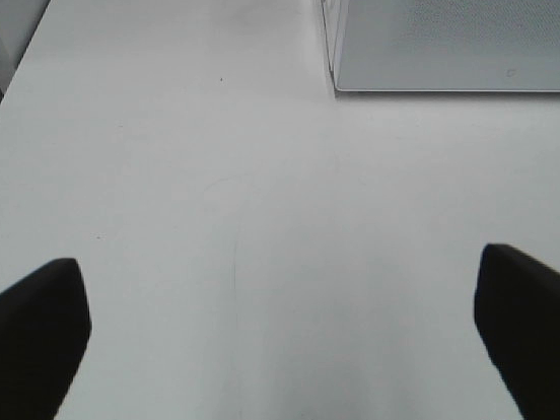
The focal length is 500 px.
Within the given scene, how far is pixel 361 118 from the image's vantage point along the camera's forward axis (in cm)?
52.1

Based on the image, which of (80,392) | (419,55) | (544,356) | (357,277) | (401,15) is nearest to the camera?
(544,356)

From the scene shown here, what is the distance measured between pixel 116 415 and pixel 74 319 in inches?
10.37

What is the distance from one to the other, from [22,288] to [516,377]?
4.08 inches

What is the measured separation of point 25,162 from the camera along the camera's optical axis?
0.477 metres

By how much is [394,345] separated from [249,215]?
162mm

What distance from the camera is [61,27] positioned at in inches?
23.85

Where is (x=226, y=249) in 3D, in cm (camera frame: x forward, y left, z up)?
(42.3, 4.5, -3.3)

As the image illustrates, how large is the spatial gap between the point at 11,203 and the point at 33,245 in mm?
54

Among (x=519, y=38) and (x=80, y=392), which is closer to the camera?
(x=80, y=392)

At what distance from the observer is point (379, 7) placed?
1.457 ft

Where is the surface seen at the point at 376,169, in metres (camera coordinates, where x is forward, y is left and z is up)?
(0.478, -0.093, 0.039)

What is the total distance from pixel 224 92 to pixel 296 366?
0.306 meters

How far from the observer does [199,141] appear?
0.497 meters

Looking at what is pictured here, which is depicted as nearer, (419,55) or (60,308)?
(60,308)

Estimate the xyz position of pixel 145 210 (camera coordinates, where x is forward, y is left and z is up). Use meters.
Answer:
(0.446, 0.119, 0.000)

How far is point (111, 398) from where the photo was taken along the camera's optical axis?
0.352 metres

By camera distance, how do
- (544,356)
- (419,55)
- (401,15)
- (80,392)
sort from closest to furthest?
1. (544,356)
2. (80,392)
3. (401,15)
4. (419,55)

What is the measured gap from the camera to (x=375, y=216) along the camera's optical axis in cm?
44.6

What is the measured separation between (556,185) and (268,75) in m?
0.314

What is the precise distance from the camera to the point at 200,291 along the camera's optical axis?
15.74 inches

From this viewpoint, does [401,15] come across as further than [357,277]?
Yes

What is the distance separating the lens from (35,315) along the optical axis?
0.099 metres
